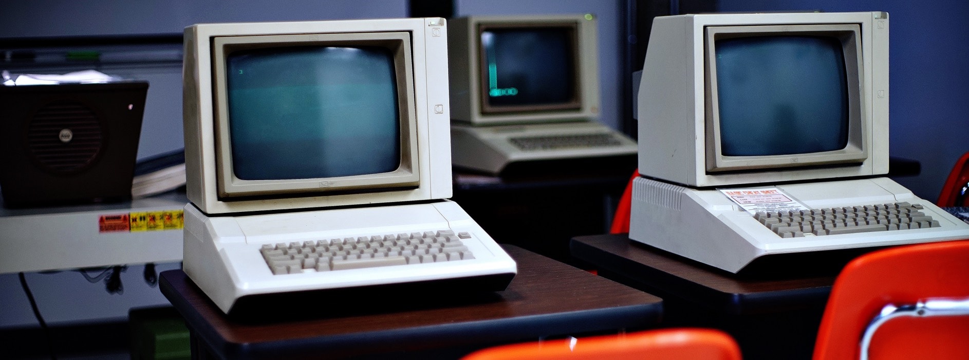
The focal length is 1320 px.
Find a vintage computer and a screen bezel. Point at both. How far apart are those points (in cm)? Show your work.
Vintage computer: pixel (325, 164), depth: about 186.2 cm
Screen bezel: pixel (316, 184), depth: about 183.6 cm
Offset in the image plane: about 3.0 cm
Depth offset = 186.2 - 183.6 = 2.6 cm
Straight-line distance = sqrt(offset in the image plane^2 + depth offset^2) = sqrt(3.0^2 + 2.6^2) = 4.0 cm
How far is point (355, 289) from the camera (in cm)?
163.0
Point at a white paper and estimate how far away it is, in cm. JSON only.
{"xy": [764, 200], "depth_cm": 195.4}
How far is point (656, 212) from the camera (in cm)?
205.7
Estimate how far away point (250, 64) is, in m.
1.819
